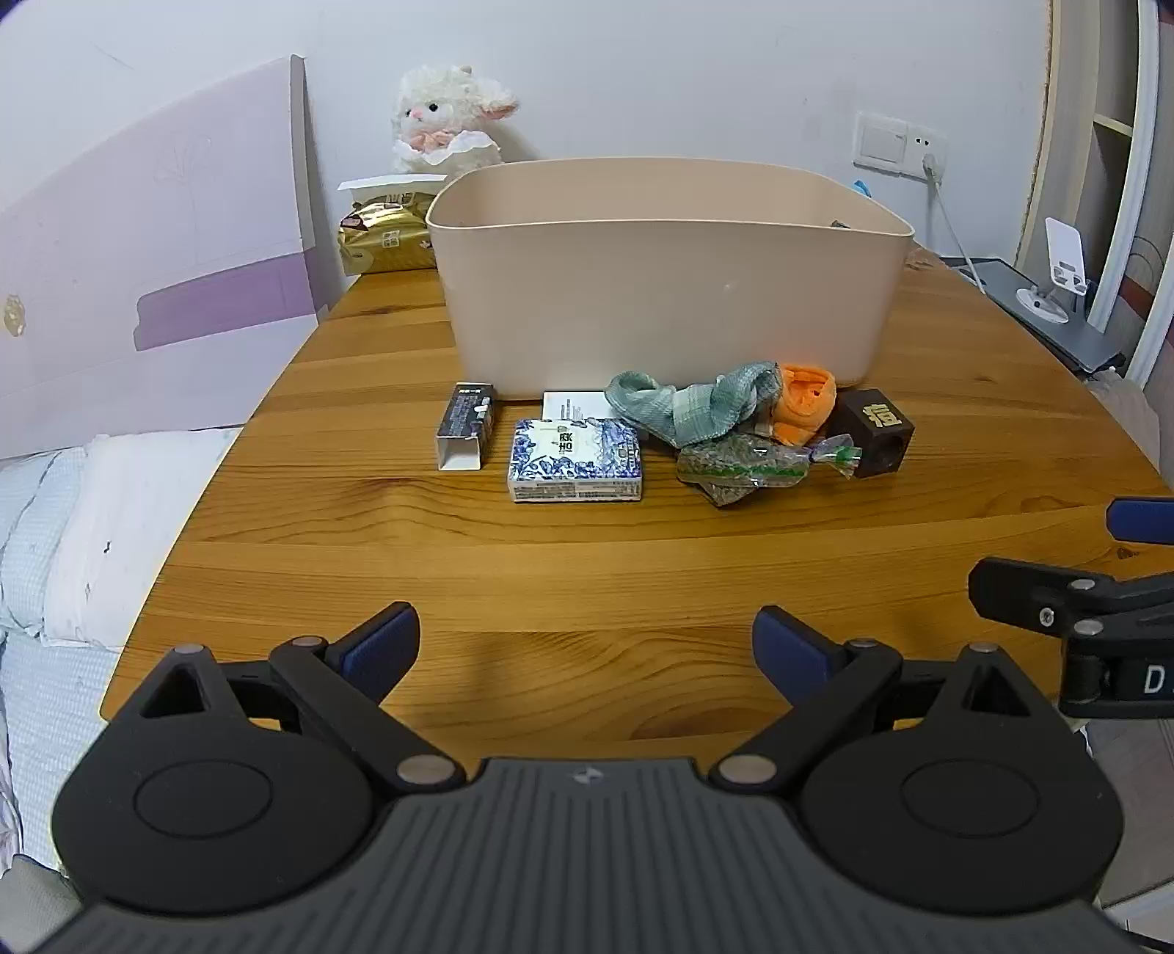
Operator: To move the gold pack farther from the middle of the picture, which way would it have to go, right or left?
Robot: Left.
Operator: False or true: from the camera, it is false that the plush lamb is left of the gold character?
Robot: False.
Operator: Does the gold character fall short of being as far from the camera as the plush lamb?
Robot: Yes.
